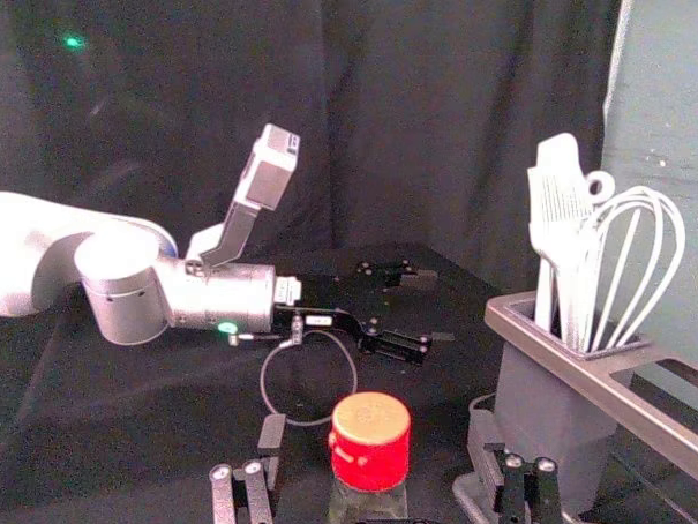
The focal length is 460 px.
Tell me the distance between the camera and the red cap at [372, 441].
around 15.4 centimeters

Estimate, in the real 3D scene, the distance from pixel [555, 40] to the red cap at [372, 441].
around 83.0 centimeters

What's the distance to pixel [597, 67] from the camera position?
around 77.3 centimeters

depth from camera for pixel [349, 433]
around 15.8 centimeters

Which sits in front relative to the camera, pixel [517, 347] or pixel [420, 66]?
pixel [517, 347]

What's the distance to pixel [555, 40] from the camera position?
around 76.9 centimeters

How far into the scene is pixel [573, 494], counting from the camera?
around 27.2 centimeters

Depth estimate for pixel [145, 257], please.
around 34.5 centimeters

